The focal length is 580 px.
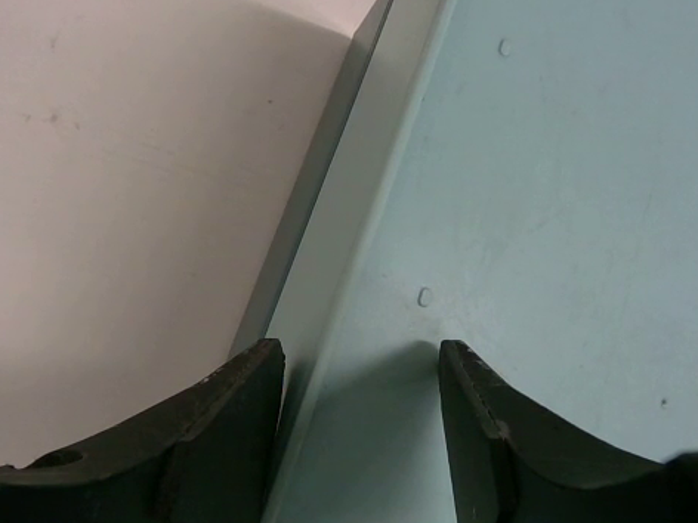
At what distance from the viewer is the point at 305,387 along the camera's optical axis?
0.14 m

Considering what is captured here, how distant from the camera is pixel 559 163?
0.17 metres

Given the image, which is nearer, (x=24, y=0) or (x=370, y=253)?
(x=370, y=253)

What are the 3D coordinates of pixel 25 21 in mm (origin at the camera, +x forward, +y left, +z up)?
(286, 151, 112)

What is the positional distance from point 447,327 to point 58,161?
0.22 metres

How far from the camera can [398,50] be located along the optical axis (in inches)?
6.78

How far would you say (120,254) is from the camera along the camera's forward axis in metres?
0.28

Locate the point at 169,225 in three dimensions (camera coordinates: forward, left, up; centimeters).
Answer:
(29.2, 8.8, 1.7)

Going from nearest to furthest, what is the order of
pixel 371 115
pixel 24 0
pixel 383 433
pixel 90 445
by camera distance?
pixel 90 445, pixel 383 433, pixel 371 115, pixel 24 0

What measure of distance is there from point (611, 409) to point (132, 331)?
0.21 metres

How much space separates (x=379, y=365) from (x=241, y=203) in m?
0.18

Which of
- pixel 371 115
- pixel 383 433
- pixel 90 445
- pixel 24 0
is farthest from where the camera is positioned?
pixel 24 0

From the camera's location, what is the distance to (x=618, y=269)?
0.17 meters

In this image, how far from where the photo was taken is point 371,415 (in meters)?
0.14

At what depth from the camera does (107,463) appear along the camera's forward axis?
0.07 metres

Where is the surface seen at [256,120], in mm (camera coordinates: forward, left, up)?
(313, 48, 74)

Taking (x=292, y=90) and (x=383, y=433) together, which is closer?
(x=383, y=433)

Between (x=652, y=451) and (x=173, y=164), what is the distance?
246 mm

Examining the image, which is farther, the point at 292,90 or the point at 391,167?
the point at 292,90

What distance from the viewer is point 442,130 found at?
0.513 ft

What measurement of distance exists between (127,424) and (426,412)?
79 mm

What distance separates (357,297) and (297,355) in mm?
22

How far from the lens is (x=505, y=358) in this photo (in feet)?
0.51
